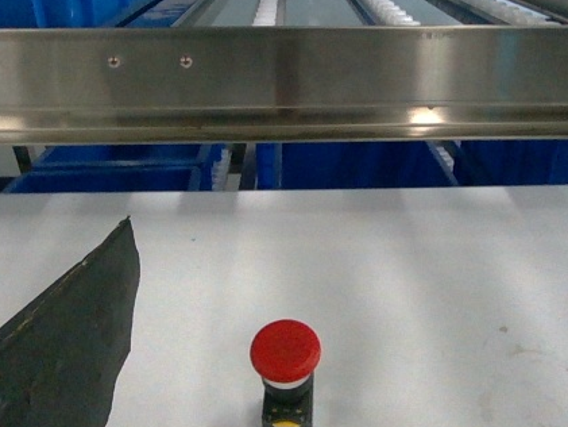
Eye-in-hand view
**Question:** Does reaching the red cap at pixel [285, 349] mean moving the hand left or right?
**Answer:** left

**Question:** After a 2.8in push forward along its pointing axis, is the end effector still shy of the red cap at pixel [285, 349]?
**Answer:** yes

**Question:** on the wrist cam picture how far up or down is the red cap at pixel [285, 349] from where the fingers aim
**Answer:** down: 6.9in

